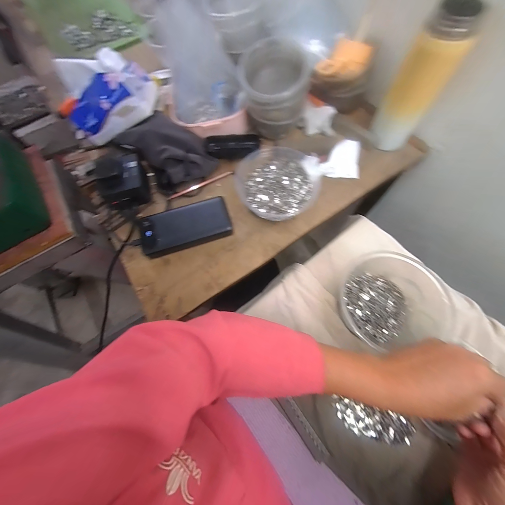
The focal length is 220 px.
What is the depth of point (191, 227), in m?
0.36
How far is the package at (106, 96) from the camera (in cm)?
38.8
